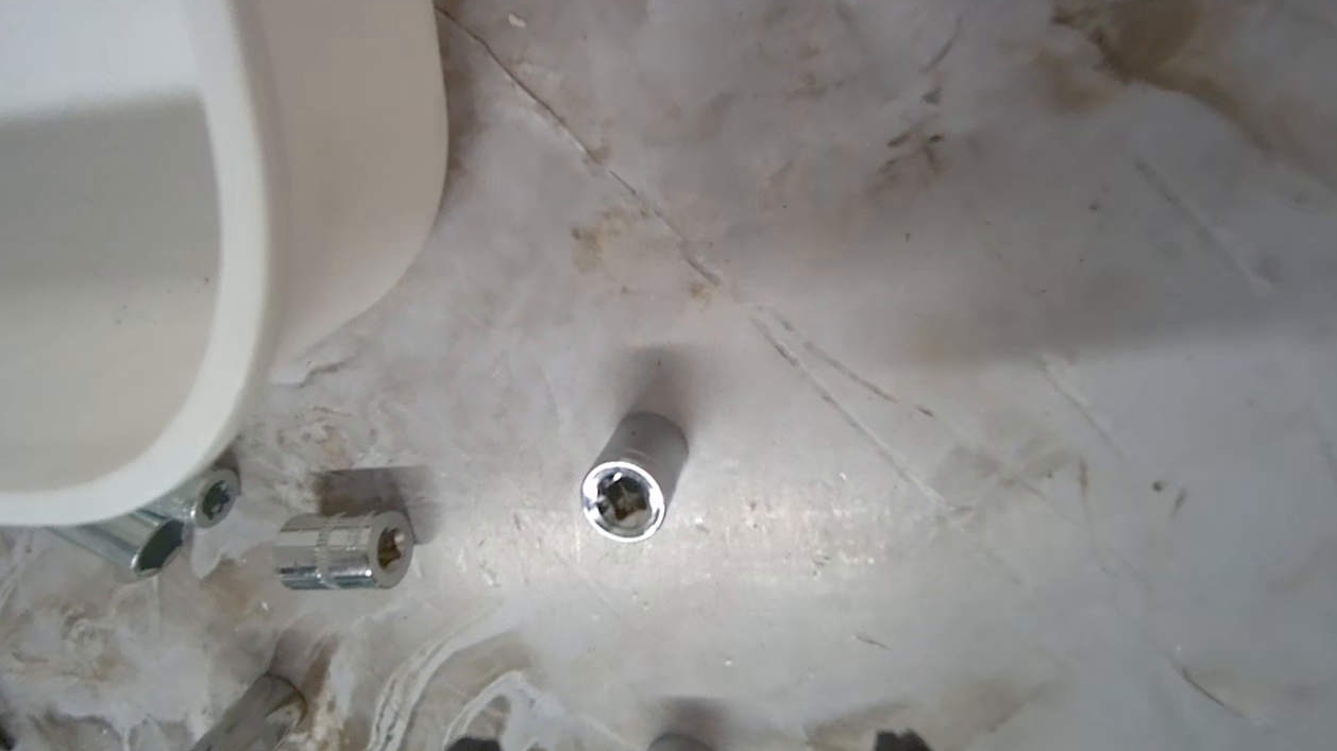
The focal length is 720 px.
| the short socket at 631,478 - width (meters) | 0.015 |
